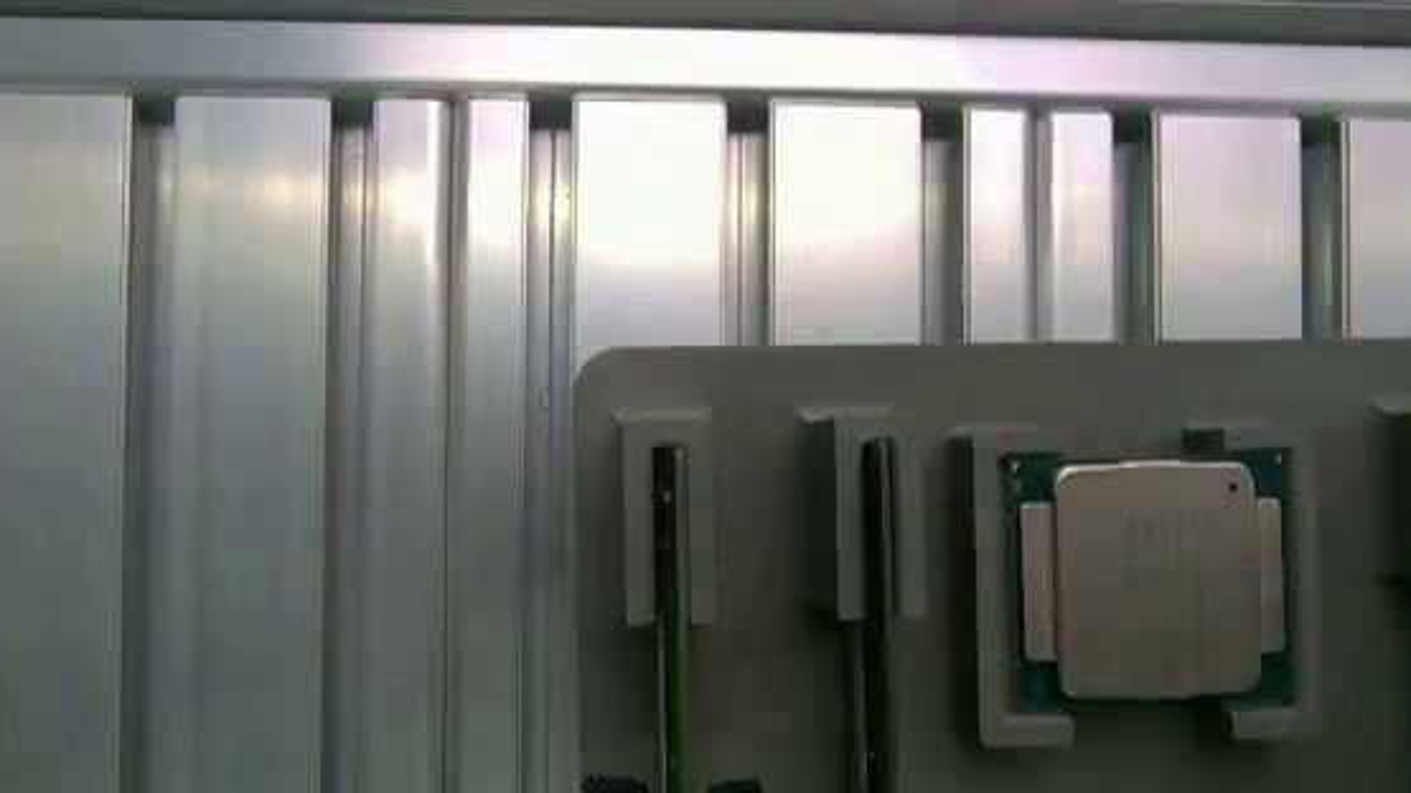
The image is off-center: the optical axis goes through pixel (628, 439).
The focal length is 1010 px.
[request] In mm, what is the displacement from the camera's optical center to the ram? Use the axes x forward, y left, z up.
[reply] (171, -7, -24)
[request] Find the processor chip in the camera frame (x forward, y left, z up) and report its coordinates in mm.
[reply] (180, -95, -26)
